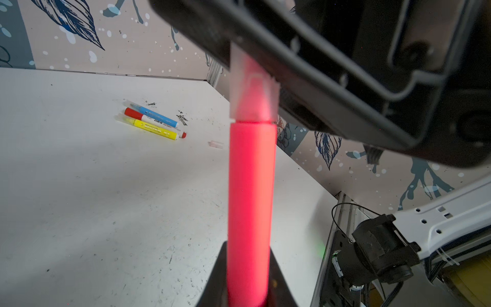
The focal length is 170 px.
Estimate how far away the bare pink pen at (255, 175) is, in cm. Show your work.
True size ≈ 1.4 cm
Opposite edges: (229, 175), (273, 176)
Apparent size = √((273 − 229)² + (176 − 175)²) = 44 px
Depth = focal length × true size ÷ apparent size = 170 × 1.4 ÷ 44 = 5.4 cm
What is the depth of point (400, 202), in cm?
54.1
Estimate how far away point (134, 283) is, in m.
0.216
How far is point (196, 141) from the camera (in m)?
0.464
